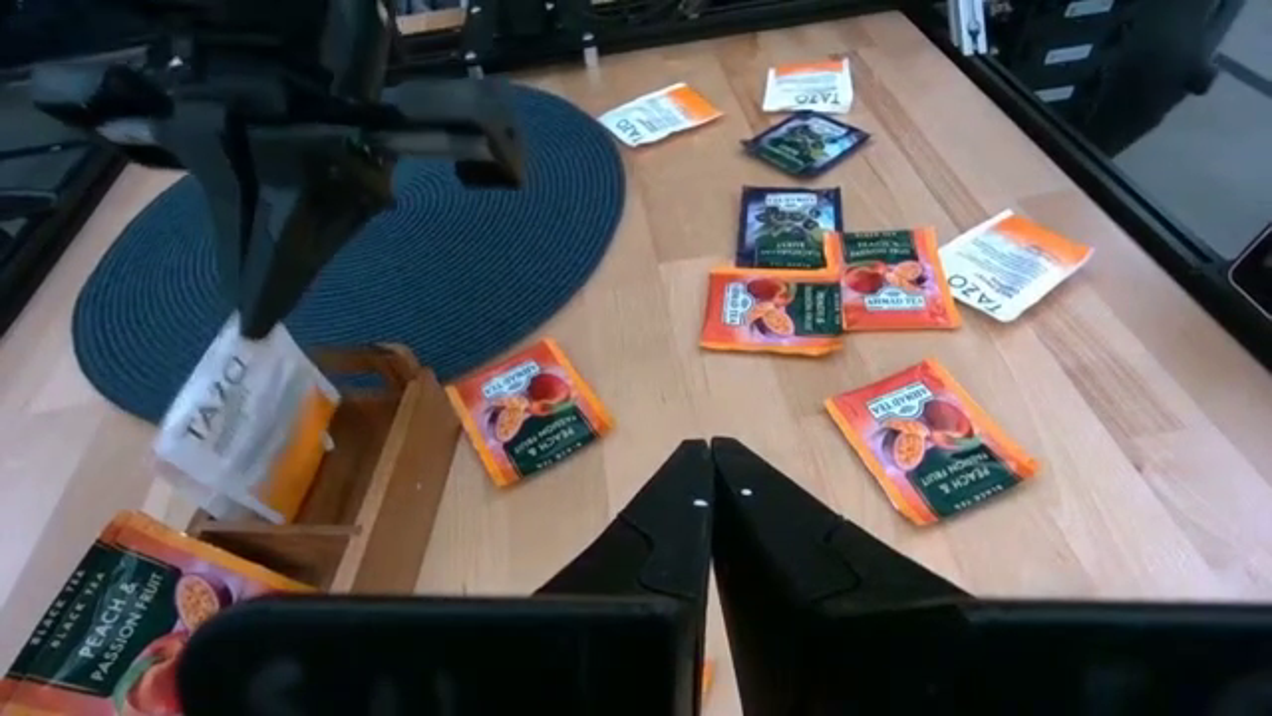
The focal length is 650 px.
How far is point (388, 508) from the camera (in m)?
0.259
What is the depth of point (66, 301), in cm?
43.6
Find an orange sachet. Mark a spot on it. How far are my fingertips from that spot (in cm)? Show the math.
Where the fingertips would meet: at (701, 476), depth ≈ 11.0 cm
Orange sachet: at (943, 458), depth ≈ 29.0 cm
Forward = object depth - fingertip depth = 29.0 - 11.0 = 18.0 cm
Right of the fingertips ≈ 12.6 cm
Down from the fingertips ≈ 2.4 cm
Straight-line distance = sqrt(forward^2 + right^2 + down^2) = sqrt(18.0^2 + 12.6^2 + 2.4^2) = 22.1 cm
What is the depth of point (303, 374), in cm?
29.1
